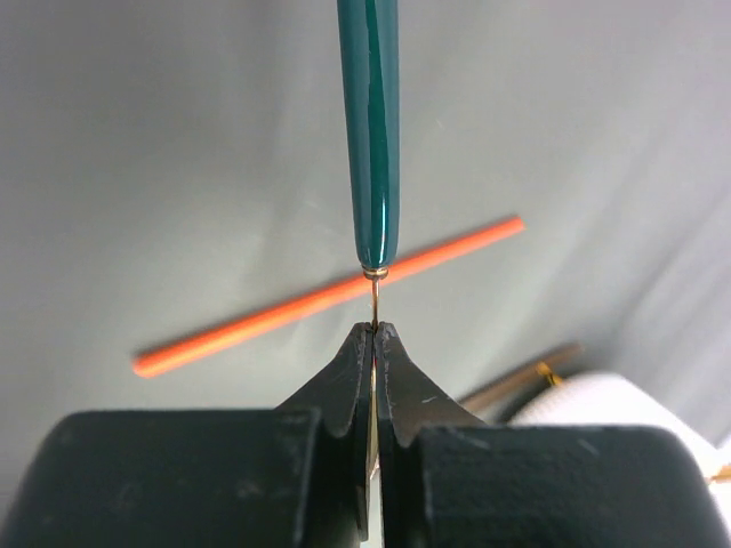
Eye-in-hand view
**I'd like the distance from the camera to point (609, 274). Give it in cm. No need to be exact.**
approx. 29 cm

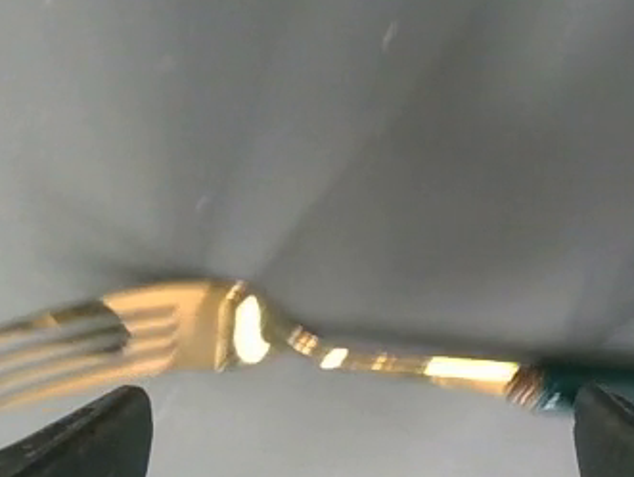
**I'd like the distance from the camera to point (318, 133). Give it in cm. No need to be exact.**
approx. 13 cm

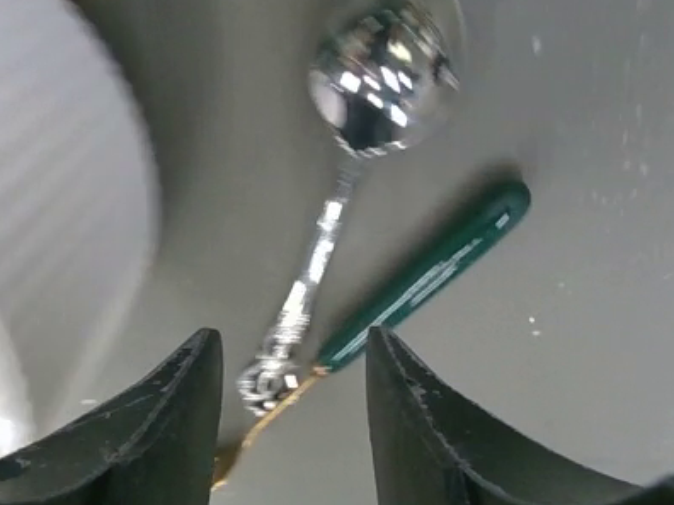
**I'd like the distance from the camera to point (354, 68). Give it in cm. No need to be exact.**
approx. 17 cm

